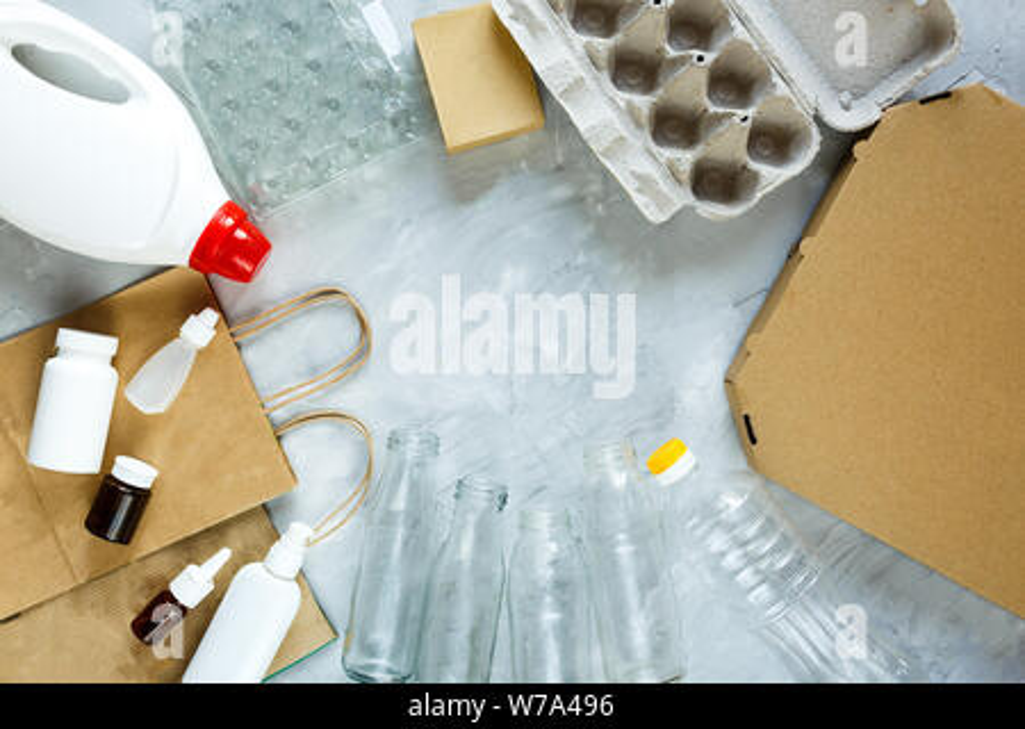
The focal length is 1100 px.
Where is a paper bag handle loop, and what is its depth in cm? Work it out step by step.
Pixel: (326, 374)
Edges: (235, 340), (367, 320)
Size in pixels = √((367 - 235)² + (340 - 320)²) = 134 px
Actual size ≈ 9.4 cm
Distance from the camera = focal length × actual size / size in pixels = 1100 × 9.4 / 134 = 77.2 cm
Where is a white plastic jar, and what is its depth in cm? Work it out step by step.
Pixel: (74, 404)
Edges: (60, 470), (89, 333)
Size in pixels = √((89 - 60)² + (470 - 333)²) = 140 px
Actual size ≈ 9.0 cm
Distance from the camera = focal length × actual size / size in pixels = 1100 × 9.0 / 140 = 70.7 cm
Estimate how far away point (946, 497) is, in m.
0.748
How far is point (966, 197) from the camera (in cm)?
72.1
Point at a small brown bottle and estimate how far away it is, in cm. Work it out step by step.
Pixel: (178, 600)
Edges: (140, 639), (228, 550)
Size in pixels = √((228 - 140)² + (639 - 550)²) = 125 px
Actual size ≈ 8.4 cm
Distance from the camera = focal length × actual size / size in pixels = 1100 × 8.4 / 125 = 73.9 cm
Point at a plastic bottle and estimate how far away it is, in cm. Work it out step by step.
Pixel: (780, 579)
Edges: (659, 449), (873, 680)
Size in pixels = √((873 - 659)² + (680 - 449)²) = 315 px
Actual size ≈ 22.6 cm
Distance from the camera = focal length × actual size / size in pixels = 1100 × 22.6 / 315 = 78.9 cm
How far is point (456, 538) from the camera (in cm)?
75.1
